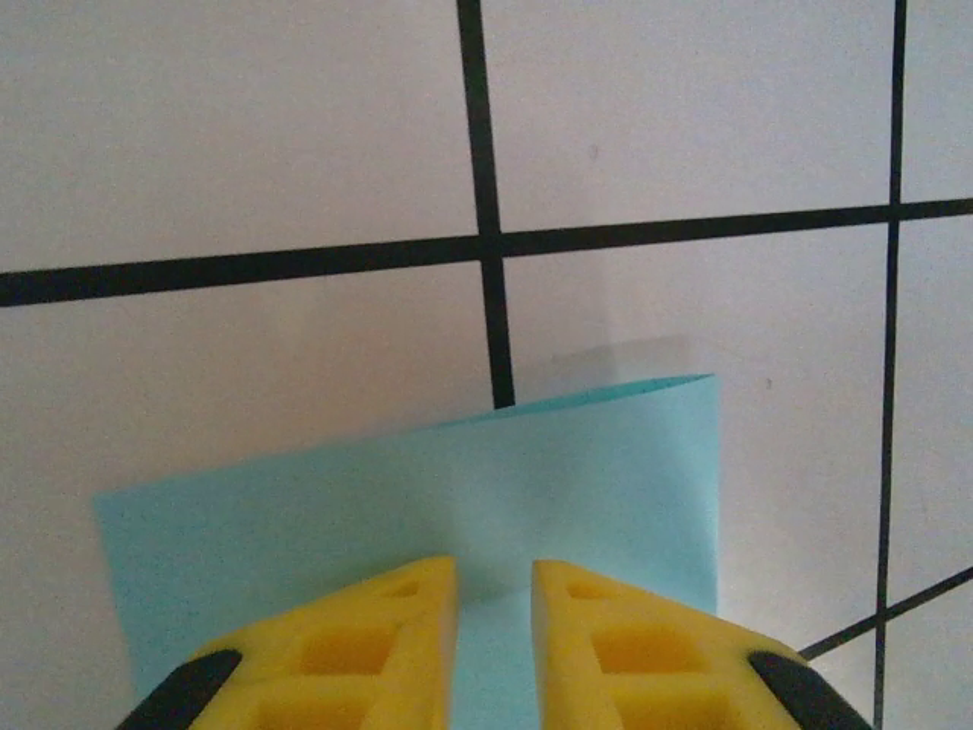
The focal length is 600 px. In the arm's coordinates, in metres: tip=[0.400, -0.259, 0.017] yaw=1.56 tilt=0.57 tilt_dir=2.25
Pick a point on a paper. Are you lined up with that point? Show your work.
Paper: pixel (608, 473)
Spot straight below the gripper: (472, 568)
Gap right in the picture ≈ 0.027 m
Gap up in the picture ≈ 0.013 m
Picture right, in the arm's axes = (cos(yaw), sin(yaw)) = (cos(1.56), sin(1.56)) = (0.011, 1.000)
Picture up, in the arm's axes = (-sin(yaw), cos(yaw)) = (-1.000, 0.011)
Move = gap right * picture right + gap up * picture up = 0.027 * (0.011, 1.000) + 0.013 * (-1.000, 0.011) = (-0.013, 0.027) m
Goal = tip + move = (0.400, -0.259) + (-0.013, 0.027) = (0.387, -0.232) m
Length of the move = sqrt((-0.013)^2 + 0.027^2) = 0.030 m
Lined up (within 0.02 m)? 0.030 >= 0.02, so no
